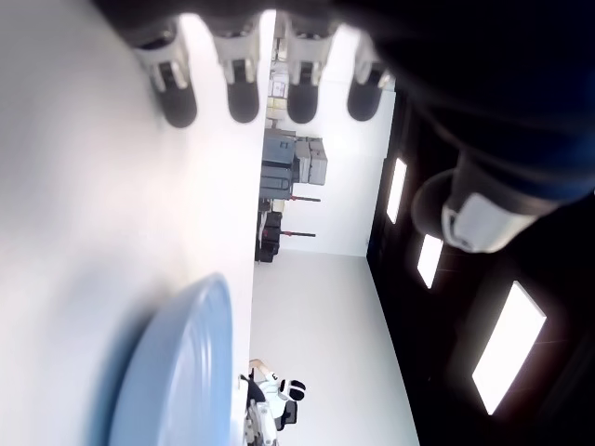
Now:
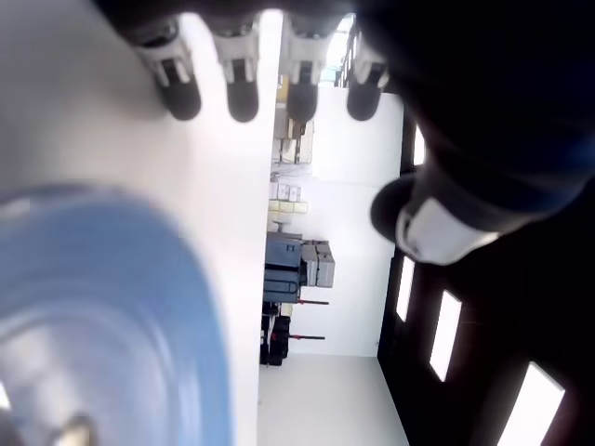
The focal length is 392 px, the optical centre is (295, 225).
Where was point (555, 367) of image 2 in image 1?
[538, 290]
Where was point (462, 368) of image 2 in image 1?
[448, 279]
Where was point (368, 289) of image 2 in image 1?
[360, 188]
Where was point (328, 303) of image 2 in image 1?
[320, 200]
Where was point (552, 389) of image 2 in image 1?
[534, 313]
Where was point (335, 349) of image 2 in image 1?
[325, 247]
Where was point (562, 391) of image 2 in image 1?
[544, 317]
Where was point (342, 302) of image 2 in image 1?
[334, 200]
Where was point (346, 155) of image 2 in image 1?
[342, 57]
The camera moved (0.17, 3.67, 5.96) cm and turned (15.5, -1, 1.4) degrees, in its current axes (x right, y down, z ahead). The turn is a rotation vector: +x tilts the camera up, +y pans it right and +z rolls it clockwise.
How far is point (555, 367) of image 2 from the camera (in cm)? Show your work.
In image 1: (538, 290)
Lens distortion: too large to triangulate
Depth by eye ≈ 189.6 cm
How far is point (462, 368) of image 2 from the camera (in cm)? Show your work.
In image 1: (448, 279)
Lens distortion: too large to triangulate
Depth by eye ≈ 285.9 cm
